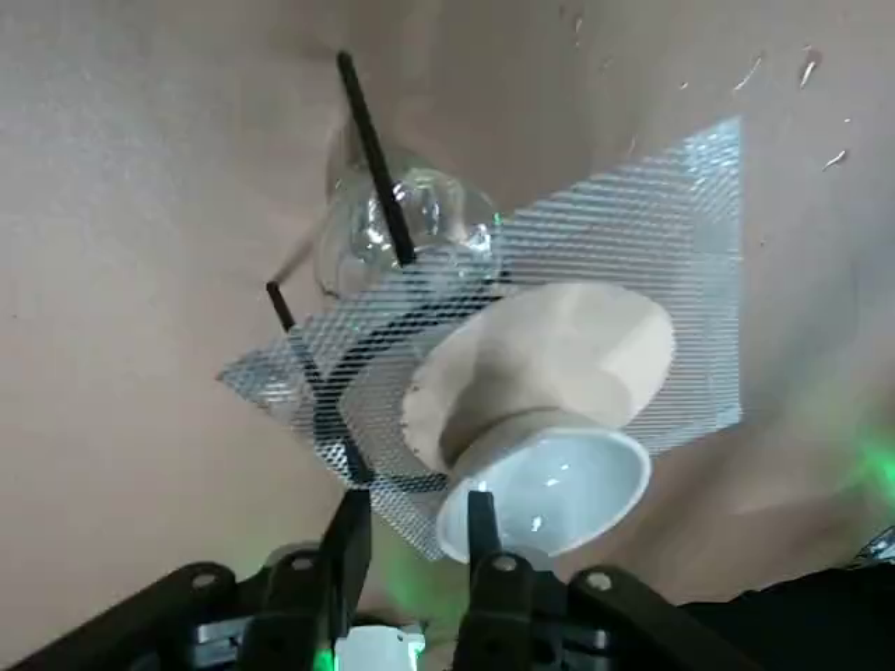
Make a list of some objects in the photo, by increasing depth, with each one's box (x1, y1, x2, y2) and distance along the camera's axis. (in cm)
clear mesh sheet: [220, 120, 741, 559]; 12.7 cm
beige bowl: [401, 282, 674, 472]; 14.6 cm
white ceramic bowl: [436, 411, 652, 562]; 15.7 cm
clear glass: [315, 151, 501, 298]; 24.5 cm

